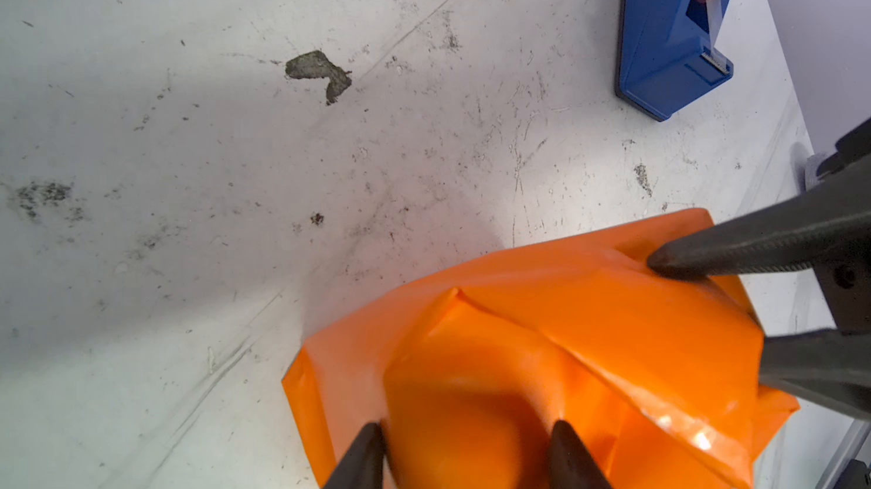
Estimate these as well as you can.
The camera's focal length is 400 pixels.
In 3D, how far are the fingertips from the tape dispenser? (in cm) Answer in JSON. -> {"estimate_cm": 32.4}
